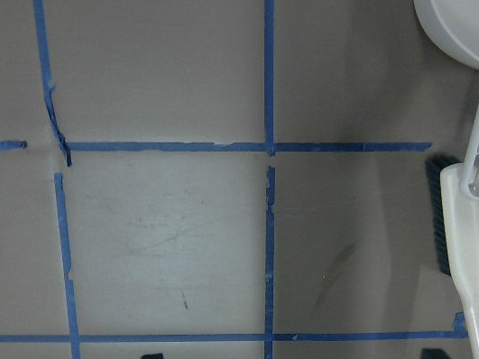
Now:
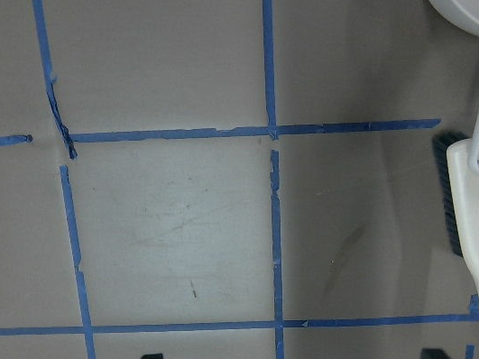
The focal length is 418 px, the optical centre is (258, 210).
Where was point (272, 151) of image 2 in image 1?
[269, 167]
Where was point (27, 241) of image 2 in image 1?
[17, 247]
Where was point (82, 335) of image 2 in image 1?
[68, 344]
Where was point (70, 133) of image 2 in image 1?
[67, 141]
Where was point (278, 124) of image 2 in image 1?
[275, 141]
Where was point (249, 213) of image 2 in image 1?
[243, 226]
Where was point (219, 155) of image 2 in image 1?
[216, 169]
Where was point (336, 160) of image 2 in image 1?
[330, 177]
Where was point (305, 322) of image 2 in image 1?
[294, 336]
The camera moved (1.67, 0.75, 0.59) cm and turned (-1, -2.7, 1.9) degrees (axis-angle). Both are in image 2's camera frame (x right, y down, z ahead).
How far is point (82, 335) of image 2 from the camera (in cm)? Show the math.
Same point in image 1: (68, 344)
Lens distortion: small
With the camera's turn undone = (68, 344) rotated by (1, 2.7, -1.9) degrees = (97, 339)
Shift in x = 97 - 82 = 15 px
Pixels from centre = 97 - 258 = -161 px
Depth = (focal length × move right - pixels from centre × move ahead) / shift = (418 × 1.67 - (-161) × 0.59) / 15 = (698.06 - (-94.99)) / 15 = 793.05 / 15 = 52.9 cm
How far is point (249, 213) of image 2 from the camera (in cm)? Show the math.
Same point in image 1: (243, 226)
Lens distortion: small
With the camera's turn undone = (243, 226) rotated by (1, 2.7, -1.9) degrees = (263, 219)
Shift in x = 263 - 249 = 14 px
Pixels from centre = 263 - 258 = 5 px
Depth = (focal length × move right - pixels from centre × move ahead) / shift = (418 × 1.67 - 5 × 0.59) / 14 = (698.06 - 2.95) / 14 = 695.11 / 14 = 49.7 cm
